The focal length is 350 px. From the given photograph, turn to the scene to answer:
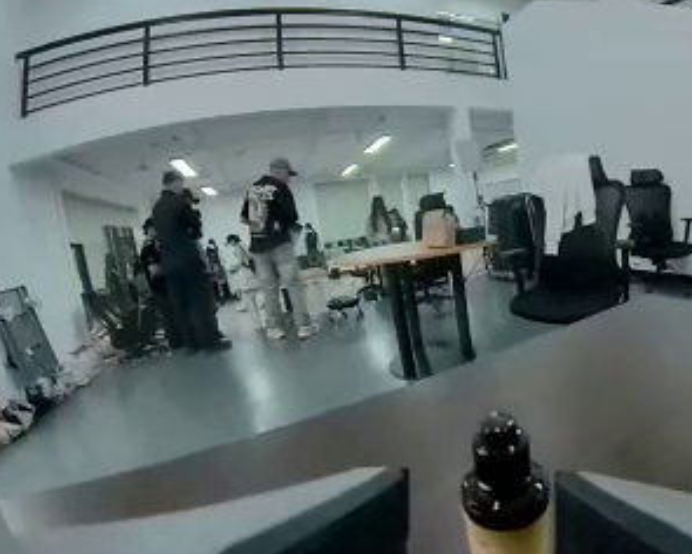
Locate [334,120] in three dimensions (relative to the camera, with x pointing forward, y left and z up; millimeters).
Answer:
(4711, 234, 2055)

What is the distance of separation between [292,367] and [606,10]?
4.604 metres

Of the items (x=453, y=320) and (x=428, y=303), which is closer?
(x=453, y=320)

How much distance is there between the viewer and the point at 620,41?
2.491m

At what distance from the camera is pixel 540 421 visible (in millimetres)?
198

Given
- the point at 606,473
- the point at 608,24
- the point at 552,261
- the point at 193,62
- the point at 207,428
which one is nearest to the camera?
the point at 606,473

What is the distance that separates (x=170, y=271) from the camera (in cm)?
359.2

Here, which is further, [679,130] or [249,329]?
[249,329]

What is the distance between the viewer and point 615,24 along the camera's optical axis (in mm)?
2487

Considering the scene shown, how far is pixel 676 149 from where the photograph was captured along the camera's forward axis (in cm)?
217.1

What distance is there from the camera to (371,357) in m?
2.611

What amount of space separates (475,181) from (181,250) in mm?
3230

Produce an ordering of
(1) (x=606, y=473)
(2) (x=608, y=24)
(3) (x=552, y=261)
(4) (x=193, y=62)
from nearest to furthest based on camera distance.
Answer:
1. (1) (x=606, y=473)
2. (3) (x=552, y=261)
3. (2) (x=608, y=24)
4. (4) (x=193, y=62)

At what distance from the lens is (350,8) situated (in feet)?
13.765

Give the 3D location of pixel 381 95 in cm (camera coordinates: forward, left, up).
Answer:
(413.9, -31.6, 219.6)

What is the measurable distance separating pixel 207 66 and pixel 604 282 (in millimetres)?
4554

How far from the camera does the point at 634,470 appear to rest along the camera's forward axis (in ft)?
0.415

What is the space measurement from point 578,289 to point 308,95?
364.0 centimetres

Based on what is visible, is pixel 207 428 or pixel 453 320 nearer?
pixel 207 428

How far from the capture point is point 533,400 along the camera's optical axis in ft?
0.738

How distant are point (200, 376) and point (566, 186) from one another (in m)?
3.110

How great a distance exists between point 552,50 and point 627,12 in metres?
1.060

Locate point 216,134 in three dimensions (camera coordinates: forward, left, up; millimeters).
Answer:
(4653, 1715, 1786)
